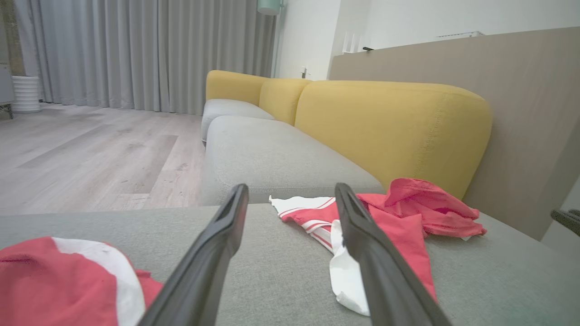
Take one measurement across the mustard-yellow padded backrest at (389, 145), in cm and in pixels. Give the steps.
Real span ≈ 40.2 cm
Edges: (384, 188), (398, 82)
Span in the image = √((398 - 384)² + (188 - 82)²) = 107 px
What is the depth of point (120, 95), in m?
2.901
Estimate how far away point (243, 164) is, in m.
0.651
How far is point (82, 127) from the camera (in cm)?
189.8
